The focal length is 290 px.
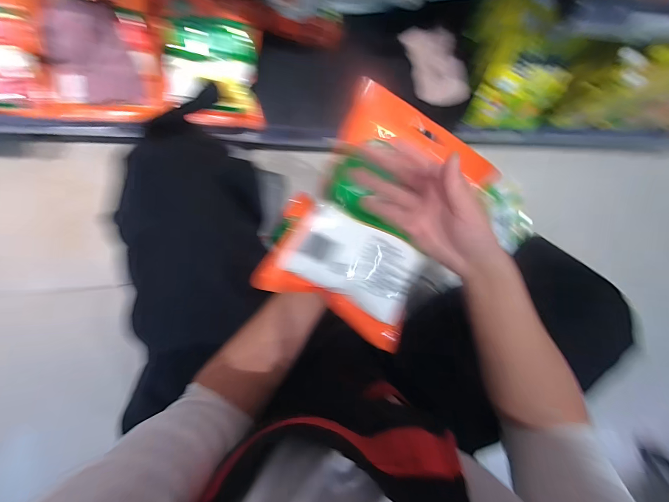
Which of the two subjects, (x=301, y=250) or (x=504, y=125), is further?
(x=504, y=125)

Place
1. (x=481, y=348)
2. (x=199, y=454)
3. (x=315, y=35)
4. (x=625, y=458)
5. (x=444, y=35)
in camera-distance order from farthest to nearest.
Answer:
(x=625, y=458)
(x=444, y=35)
(x=315, y=35)
(x=481, y=348)
(x=199, y=454)

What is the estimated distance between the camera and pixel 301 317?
0.331 m

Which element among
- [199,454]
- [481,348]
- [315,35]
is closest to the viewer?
[199,454]

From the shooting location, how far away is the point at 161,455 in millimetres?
212

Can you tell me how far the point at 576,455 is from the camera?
10.07 inches

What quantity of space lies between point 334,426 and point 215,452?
10.3 centimetres

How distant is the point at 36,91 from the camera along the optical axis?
48.5 centimetres

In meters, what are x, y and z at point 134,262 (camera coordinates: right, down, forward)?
(-0.204, 0.011, 0.291)

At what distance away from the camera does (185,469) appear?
0.212m

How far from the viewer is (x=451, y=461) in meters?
0.222

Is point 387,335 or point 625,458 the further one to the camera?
point 625,458

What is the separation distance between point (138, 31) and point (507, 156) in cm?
89.3

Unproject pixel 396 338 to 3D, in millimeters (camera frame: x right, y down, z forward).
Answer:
(67, 95, 308)

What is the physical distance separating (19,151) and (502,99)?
45.24 inches

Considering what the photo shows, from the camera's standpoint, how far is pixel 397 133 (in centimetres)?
29.8

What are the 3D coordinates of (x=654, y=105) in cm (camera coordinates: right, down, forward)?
(65.1, -29.5, 58.0)

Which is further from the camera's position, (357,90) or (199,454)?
(357,90)

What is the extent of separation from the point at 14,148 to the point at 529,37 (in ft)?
3.763

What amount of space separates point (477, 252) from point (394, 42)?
55.0 centimetres

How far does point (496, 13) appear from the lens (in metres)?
0.510

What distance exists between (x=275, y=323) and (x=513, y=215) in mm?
755

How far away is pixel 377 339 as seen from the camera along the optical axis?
1.009 feet
